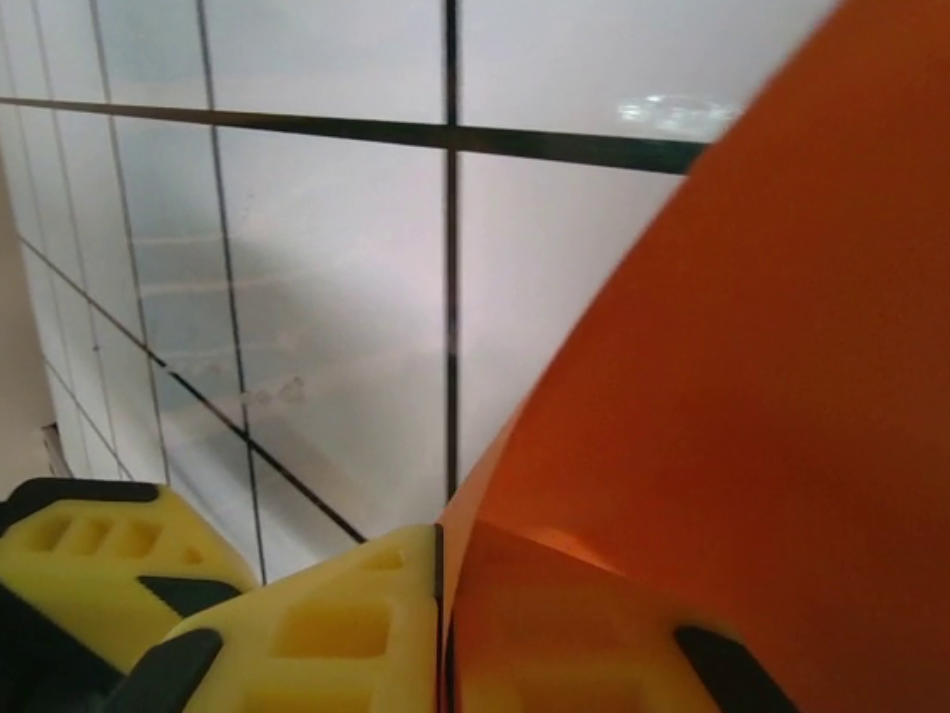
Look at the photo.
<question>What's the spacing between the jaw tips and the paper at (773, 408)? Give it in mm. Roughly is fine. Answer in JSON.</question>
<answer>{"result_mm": 47}</answer>
